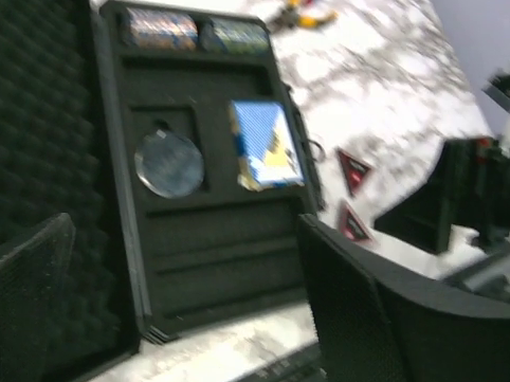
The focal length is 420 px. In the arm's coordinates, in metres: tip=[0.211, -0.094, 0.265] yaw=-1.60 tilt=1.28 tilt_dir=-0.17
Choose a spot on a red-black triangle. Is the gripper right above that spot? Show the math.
Red-black triangle: at (350, 225)
Spot straight below the gripper: (82, 279)
Error right in the image ≈ 0.342 m
Error up in the image ≈ 0.092 m
Image right, in the arm's axes = (cos(yaw), sin(yaw)) = (cos(-1.60), sin(-1.60)) = (-0.029, -1.000)
Image up, in the arm's axes = (-sin(yaw), cos(yaw)) = (1.000, -0.029)
Move = error right × image right + error up × image up = 0.342 × (-0.029, -1.000) + 0.092 × (1.000, -0.029) = (0.082, -0.345) m
Goal = tip + move = (0.211, -0.094) + (0.082, -0.345) = (0.293, -0.439) m
Length of the move = √(0.082² + (-0.345)²) = 0.355 m
Lined up (within 0.02 m)? 0.355 ≥ 0.02, so no
